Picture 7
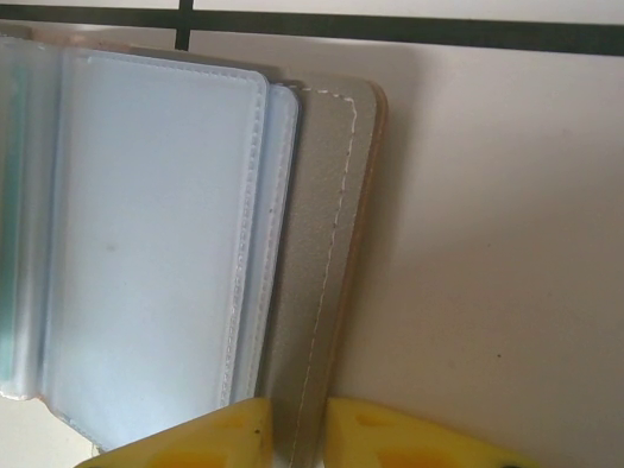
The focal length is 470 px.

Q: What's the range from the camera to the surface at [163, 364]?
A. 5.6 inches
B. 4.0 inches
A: B
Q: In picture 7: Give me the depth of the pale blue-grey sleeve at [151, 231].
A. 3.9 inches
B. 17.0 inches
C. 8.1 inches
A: A
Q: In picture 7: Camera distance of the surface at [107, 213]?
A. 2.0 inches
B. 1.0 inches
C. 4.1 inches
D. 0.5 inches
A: C
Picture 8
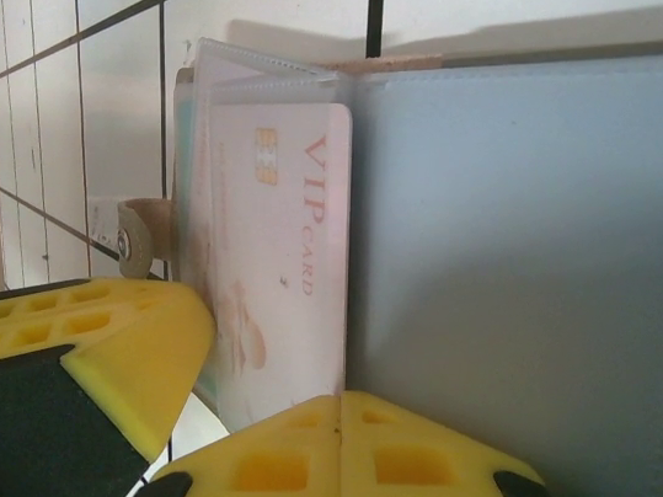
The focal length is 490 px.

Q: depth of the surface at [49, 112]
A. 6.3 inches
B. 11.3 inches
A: B
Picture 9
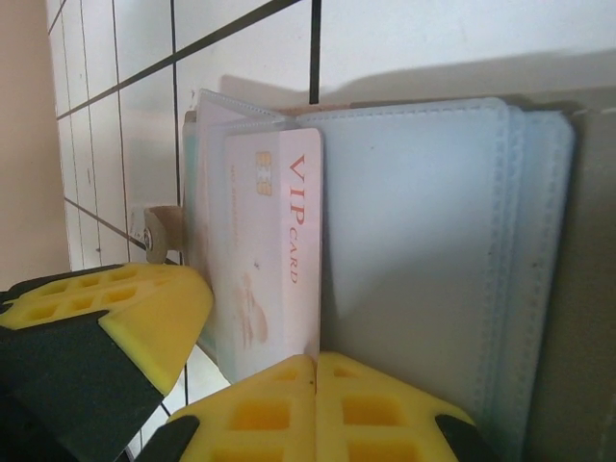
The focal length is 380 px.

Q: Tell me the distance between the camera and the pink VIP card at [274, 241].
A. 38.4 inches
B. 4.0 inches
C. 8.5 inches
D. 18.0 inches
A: B
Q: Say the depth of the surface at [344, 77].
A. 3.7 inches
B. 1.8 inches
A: A
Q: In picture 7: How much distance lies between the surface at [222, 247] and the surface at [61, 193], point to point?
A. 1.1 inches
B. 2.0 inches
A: B
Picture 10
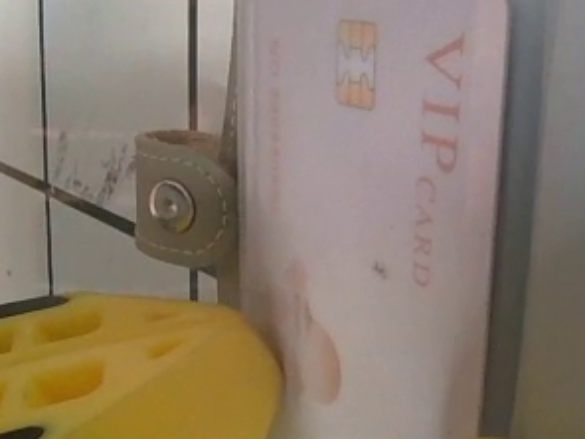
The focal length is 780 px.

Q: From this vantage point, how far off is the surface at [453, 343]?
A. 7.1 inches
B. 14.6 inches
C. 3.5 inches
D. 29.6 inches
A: C
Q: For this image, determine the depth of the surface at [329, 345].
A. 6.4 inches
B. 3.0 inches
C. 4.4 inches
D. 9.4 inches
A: C
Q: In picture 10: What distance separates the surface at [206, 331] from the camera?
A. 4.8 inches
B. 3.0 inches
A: A
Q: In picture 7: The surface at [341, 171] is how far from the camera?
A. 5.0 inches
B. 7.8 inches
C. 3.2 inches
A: C
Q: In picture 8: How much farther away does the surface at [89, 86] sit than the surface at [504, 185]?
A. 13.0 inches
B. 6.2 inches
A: B
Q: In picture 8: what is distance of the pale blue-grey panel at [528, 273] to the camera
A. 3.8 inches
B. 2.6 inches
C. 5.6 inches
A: B
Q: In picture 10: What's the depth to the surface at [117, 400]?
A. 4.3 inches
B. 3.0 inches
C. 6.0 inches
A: A
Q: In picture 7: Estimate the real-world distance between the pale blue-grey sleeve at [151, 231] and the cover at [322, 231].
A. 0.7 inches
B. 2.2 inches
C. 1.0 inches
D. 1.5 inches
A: D
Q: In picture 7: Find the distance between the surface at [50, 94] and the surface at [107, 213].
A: 1.3 inches
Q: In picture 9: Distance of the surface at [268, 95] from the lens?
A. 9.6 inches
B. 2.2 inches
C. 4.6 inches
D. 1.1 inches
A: C
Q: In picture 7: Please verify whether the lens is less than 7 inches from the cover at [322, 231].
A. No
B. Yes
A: B
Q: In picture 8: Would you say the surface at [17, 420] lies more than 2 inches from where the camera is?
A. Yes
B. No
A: A
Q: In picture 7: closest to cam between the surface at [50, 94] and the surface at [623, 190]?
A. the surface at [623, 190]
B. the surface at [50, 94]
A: A
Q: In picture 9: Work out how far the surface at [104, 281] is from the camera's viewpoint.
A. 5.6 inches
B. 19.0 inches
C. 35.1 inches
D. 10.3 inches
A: A
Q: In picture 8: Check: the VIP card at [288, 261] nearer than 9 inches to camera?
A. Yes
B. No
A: A
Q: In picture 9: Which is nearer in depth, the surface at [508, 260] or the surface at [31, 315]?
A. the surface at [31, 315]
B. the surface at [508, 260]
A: B
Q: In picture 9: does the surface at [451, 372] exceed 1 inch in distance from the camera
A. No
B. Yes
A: B
